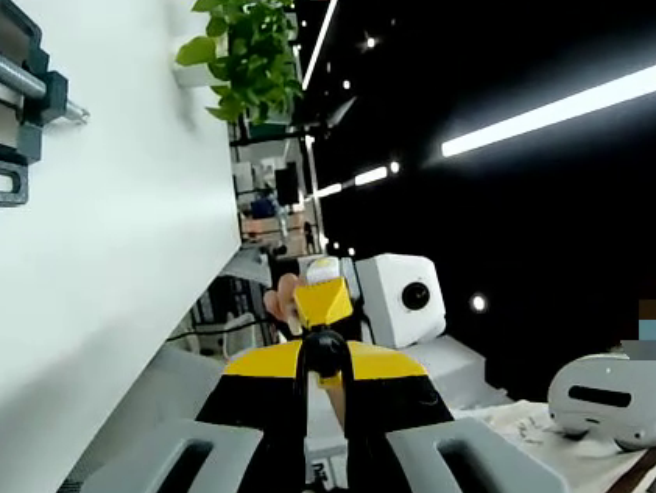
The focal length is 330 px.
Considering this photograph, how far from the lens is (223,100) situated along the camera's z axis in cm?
67.9

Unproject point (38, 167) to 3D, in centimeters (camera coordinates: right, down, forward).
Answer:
(-21.4, -4.9, 16.7)

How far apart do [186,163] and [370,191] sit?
15.862 ft

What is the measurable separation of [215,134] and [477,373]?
10.844ft

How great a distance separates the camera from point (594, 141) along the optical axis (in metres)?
1.72

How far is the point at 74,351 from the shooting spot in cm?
19.2

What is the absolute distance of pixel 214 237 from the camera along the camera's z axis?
3.210 ft

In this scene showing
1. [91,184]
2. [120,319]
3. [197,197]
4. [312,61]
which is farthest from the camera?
[312,61]

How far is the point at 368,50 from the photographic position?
4329 millimetres

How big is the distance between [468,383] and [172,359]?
133.55 inches

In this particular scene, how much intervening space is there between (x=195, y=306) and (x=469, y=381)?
282.5 centimetres

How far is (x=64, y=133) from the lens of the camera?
202 millimetres

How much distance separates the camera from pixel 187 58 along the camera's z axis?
543 mm

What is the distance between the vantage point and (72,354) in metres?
0.19

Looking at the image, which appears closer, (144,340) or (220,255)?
(144,340)

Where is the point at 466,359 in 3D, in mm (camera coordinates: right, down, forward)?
(1516, 1284, 3265)

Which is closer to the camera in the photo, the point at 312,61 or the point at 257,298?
the point at 257,298

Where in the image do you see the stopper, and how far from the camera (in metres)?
[321, 351], 0.120 metres
